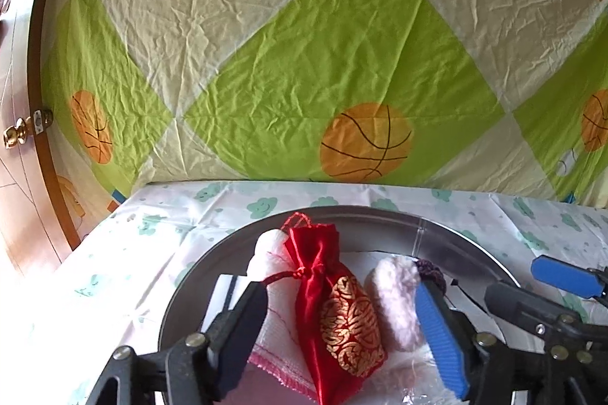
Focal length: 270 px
The red satin pouch is roughly 5 cm across.
Measured from the camera, the red satin pouch is 16 cm away.
Taking depth into account, the red satin pouch near x=335, y=312 and the round metal tin near x=393, y=219 are 14 cm apart.
